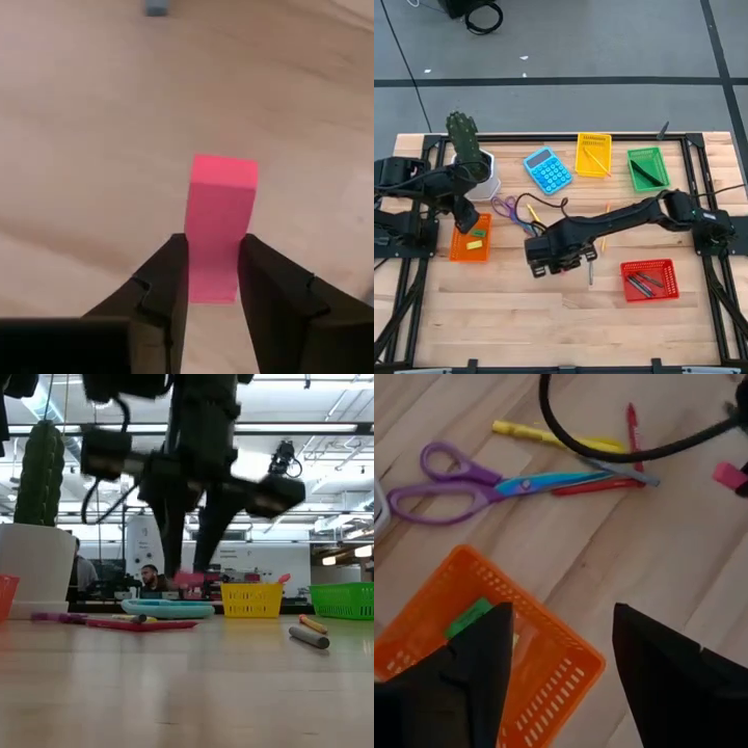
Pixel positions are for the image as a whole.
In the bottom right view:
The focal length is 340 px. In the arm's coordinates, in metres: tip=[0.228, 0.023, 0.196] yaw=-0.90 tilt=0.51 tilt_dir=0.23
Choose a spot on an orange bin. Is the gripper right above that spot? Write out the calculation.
Orange bin: pixel (536, 669)
Where the gripper would land: (496, 608)
Gap right in the picture ≈ 0.038 m
Gap up in the picture ≈ -0.057 m
Picture right, in the arm's axes = (cos(yaw), sin(yaw)) = (cos(-0.90), sin(-0.90)) = (0.622, -0.783)
Picture up, in the arm's axes = (-sin(yaw), cos(yaw)) = (0.783, 0.622)
Move = gap right * picture right + gap up * picture up = 0.038 * (0.622, -0.783) + (-0.057) * (0.783, 0.622) = (-0.021, -0.065) m
Target = tip + move = (0.228, 0.023) + (-0.021, -0.065) = (0.207, -0.042) m
Distance to move = sqrt((-0.021)^2 + (-0.065)^2) = 0.068 m
Lined up (within 0.02 m)? 0.068 >= 0.02, so no
